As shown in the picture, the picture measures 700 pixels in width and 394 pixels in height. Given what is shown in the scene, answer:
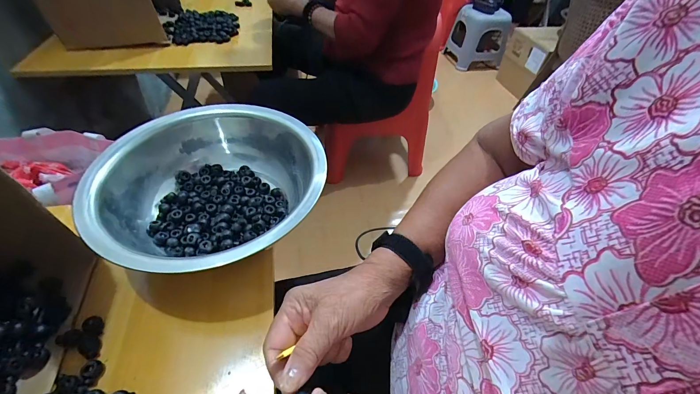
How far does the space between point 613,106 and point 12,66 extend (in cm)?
105.0

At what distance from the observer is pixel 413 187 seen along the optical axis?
122.5cm

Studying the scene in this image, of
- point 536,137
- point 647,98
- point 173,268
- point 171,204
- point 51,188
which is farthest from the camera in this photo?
point 51,188

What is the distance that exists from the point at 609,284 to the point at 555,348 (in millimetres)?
46

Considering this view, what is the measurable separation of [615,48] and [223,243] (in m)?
0.416

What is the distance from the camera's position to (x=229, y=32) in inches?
33.47

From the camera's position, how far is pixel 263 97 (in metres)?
1.213

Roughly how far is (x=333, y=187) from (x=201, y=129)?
695 mm

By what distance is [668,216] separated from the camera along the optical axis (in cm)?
13.8

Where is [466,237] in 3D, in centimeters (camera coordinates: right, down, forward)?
(8.9, 3.1, 23.5)

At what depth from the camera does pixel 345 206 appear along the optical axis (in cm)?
112.9

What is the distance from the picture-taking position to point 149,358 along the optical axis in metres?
0.333

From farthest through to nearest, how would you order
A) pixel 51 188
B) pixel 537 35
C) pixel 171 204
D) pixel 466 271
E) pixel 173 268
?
pixel 537 35 > pixel 51 188 > pixel 171 204 > pixel 173 268 > pixel 466 271

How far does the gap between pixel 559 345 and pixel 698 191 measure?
97 millimetres

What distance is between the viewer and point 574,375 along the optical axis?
0.155 metres

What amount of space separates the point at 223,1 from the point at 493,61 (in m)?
1.675

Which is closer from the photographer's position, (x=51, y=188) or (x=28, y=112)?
(x=51, y=188)

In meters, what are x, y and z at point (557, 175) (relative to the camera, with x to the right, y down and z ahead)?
(0.142, -0.015, 0.211)

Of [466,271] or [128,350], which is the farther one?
[128,350]

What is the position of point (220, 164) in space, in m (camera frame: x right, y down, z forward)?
(-0.211, -0.053, 0.501)

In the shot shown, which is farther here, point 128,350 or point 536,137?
point 128,350

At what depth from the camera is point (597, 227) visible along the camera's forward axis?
0.164 metres

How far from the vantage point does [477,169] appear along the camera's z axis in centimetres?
33.4
